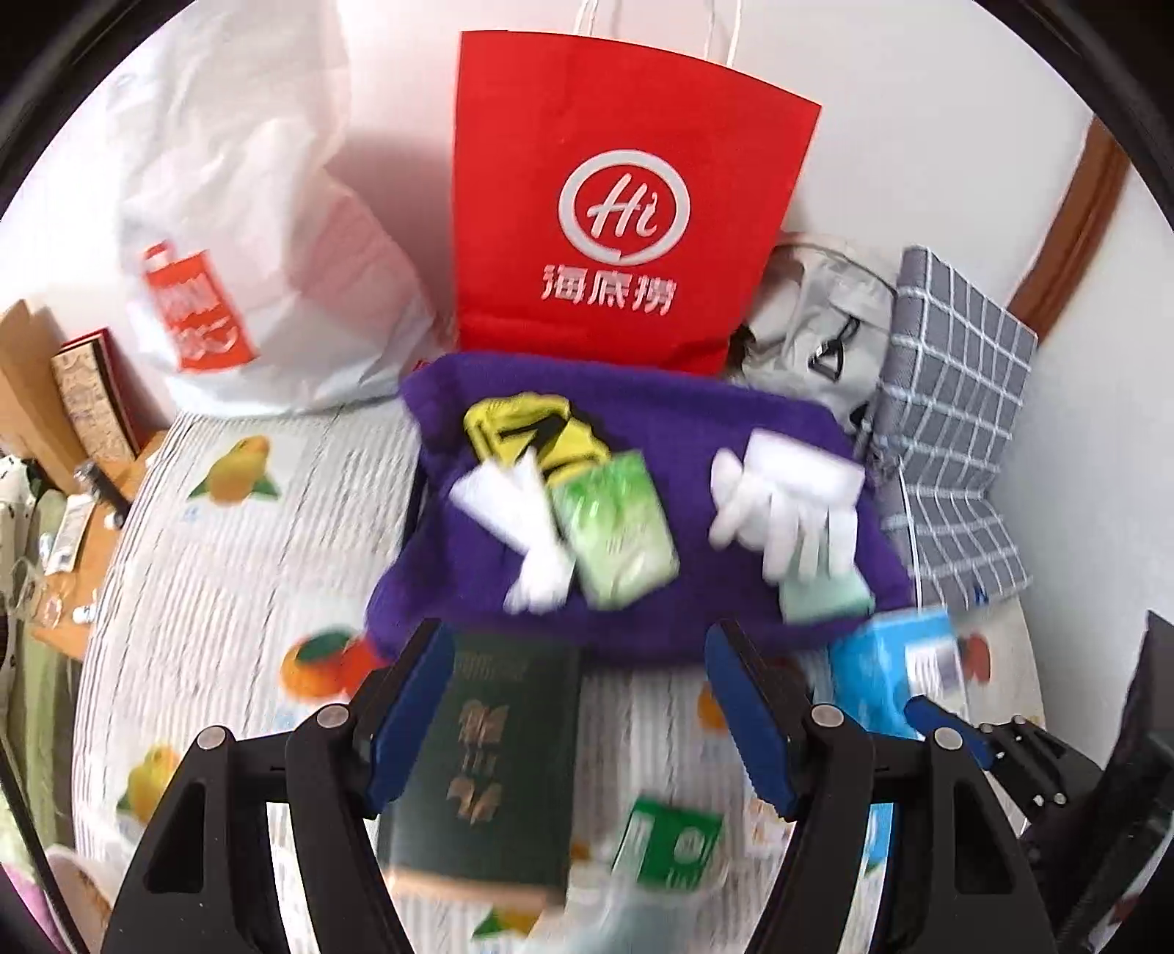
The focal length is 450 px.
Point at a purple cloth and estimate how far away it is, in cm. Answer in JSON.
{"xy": [454, 574], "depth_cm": 25.4}
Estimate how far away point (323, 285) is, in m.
0.211
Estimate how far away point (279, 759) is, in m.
0.062
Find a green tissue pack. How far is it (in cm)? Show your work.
Pixel: (613, 525)
Endpoints: (593, 467), (639, 597)
Apparent span = √((639 - 593)² + (597 - 467)²) = 138 px
Actual span ≈ 7.7 cm
Depth = focal length × actual span / apparent span = 450 × 7.7 / 138 = 25.1 cm
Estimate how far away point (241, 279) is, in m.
0.171
